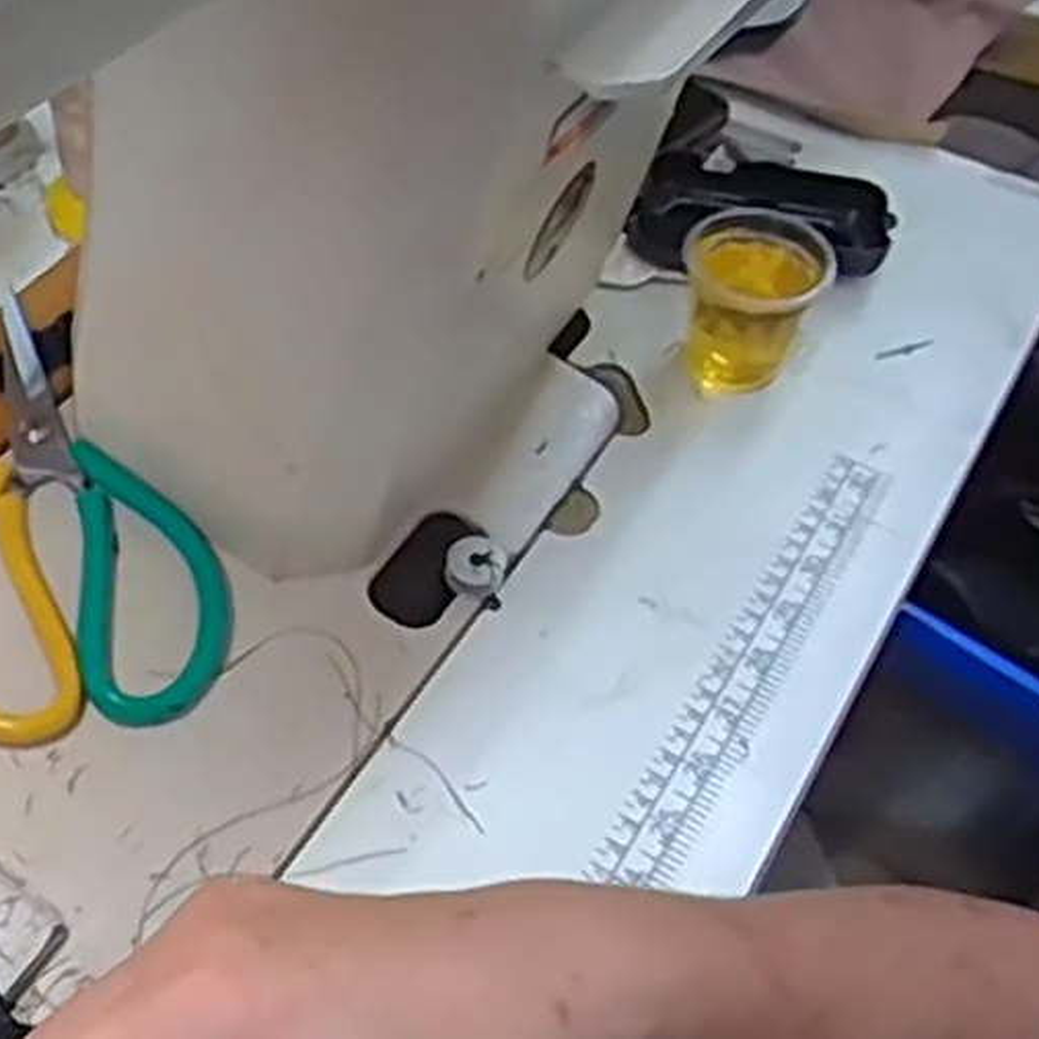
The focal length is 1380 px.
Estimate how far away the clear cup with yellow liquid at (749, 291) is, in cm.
56.9
